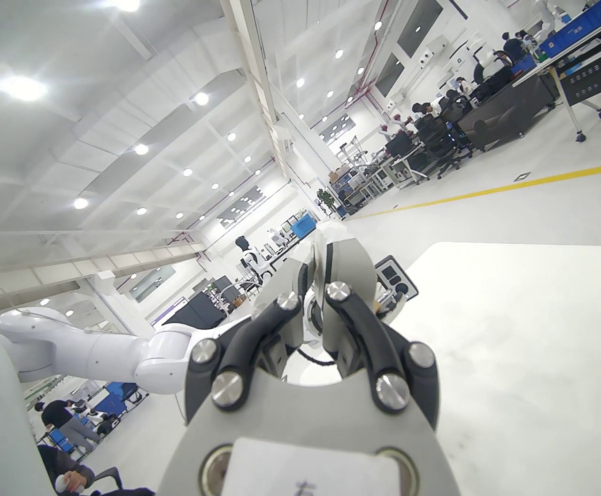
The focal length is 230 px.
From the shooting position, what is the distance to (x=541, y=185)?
1823 mm

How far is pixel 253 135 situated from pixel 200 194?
2.115 metres

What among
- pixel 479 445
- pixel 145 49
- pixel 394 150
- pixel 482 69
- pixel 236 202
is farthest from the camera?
pixel 236 202

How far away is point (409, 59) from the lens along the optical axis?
5787 millimetres

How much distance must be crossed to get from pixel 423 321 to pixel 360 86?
8.092 m

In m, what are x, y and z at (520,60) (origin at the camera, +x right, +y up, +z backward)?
(3.404, 2.751, -3.075)

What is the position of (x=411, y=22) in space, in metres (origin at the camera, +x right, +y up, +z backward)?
(2.881, 5.671, -5.452)

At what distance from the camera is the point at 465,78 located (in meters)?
4.001

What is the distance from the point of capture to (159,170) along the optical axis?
168.71 inches

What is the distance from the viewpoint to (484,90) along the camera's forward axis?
3.526m

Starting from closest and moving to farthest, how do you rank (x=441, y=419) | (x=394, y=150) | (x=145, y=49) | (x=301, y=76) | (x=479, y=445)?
(x=479, y=445), (x=441, y=419), (x=145, y=49), (x=301, y=76), (x=394, y=150)

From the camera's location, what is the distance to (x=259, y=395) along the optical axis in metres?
0.060

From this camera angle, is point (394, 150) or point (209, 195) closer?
point (394, 150)

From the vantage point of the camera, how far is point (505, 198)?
2098 millimetres

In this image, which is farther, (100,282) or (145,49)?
(100,282)

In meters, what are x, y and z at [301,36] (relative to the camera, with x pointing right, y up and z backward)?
(-0.001, 3.512, -3.725)

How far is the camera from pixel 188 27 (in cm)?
259.1

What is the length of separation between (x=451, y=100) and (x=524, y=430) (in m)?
5.799

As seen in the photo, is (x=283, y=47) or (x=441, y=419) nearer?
(x=441, y=419)

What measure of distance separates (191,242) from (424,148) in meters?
6.750

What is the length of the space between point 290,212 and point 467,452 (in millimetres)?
6876

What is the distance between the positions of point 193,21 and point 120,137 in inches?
73.84

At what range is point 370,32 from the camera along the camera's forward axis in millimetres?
4739
